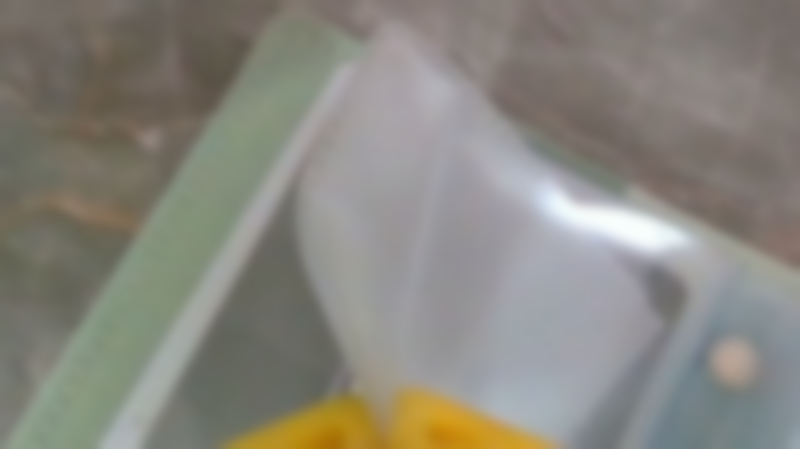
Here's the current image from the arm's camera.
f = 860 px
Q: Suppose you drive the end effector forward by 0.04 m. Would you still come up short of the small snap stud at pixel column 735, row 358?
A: no
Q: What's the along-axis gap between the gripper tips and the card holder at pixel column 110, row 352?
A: About 0.031 m.
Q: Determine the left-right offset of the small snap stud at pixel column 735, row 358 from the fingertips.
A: Roughly 0.045 m to the right for the small snap stud at pixel column 735, row 358.
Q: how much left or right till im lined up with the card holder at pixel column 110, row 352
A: That's 0.043 m to the left.
